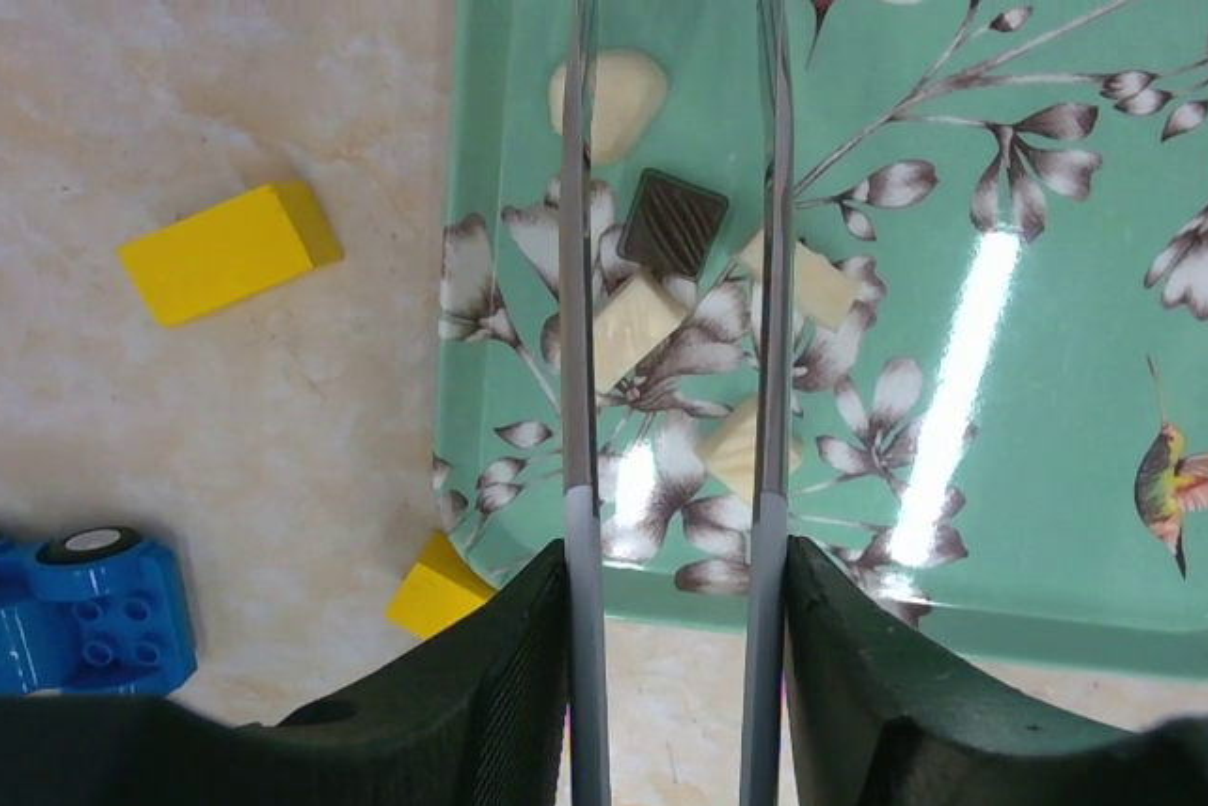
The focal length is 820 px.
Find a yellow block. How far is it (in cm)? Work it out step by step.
Position in the image: (258, 240)
Edge pixels: (137, 289), (322, 213)
Size in pixels = √((322 − 137)² + (289 − 213)²) = 200 px
Actual size ≈ 5.4 cm
Depth = focal length × actual size ÷ size in pixels = 820 × 5.4 ÷ 200 = 22.1 cm
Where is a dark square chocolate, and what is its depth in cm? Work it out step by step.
Position in the image: (674, 221)
Edge pixels: (653, 270), (688, 183)
Size in pixels = √((688 − 653)² + (270 − 183)²) = 94 px
Actual size ≈ 2.6 cm
Depth = focal length × actual size ÷ size in pixels = 820 × 2.6 ÷ 94 = 22.7 cm
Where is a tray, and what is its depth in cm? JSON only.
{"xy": [1128, 189], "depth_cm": 24.2}
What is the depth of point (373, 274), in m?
0.251
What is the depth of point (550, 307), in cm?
25.2
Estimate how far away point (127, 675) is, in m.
0.270
